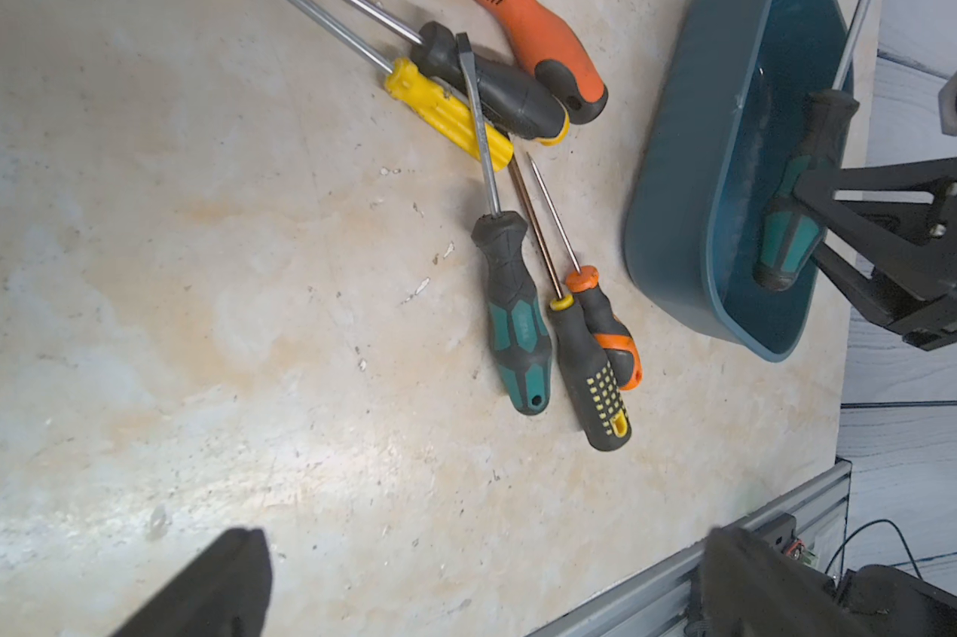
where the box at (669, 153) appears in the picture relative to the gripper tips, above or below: above
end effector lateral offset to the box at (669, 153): right by 12.1 cm
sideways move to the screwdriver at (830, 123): right by 20.6 cm
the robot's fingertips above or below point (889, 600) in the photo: above
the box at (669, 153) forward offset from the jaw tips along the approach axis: 23.4 cm
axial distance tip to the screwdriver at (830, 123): 22.6 cm
